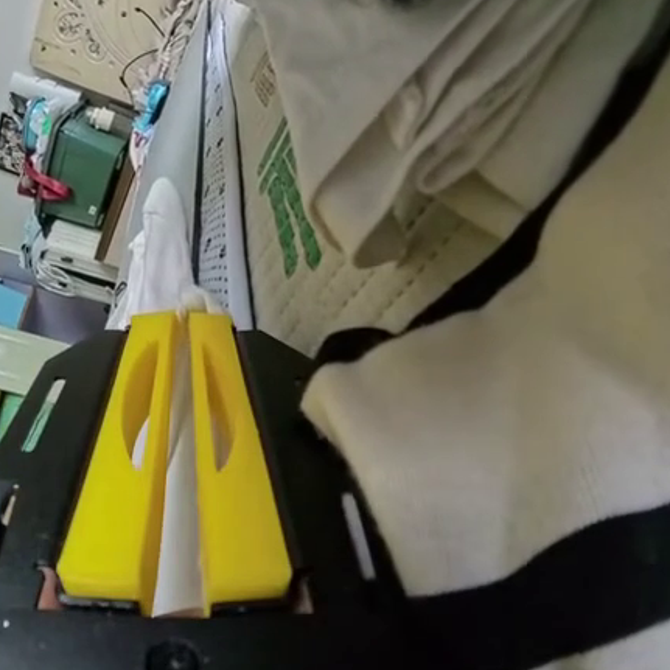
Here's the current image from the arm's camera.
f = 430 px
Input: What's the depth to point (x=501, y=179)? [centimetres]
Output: 12.5 centimetres
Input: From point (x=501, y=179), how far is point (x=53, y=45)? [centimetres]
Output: 273.4 centimetres
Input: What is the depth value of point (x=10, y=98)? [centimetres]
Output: 181.3 centimetres
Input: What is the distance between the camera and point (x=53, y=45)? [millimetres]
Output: 1750 millimetres
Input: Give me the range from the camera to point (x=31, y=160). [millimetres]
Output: 1883 millimetres
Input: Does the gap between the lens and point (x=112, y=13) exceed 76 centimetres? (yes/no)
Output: Yes
